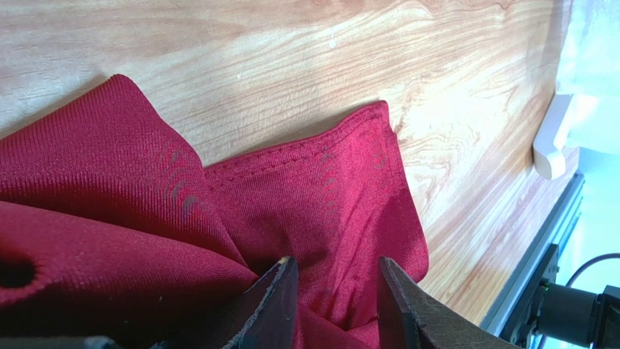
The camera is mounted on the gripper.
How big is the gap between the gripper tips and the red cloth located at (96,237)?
3.2 inches

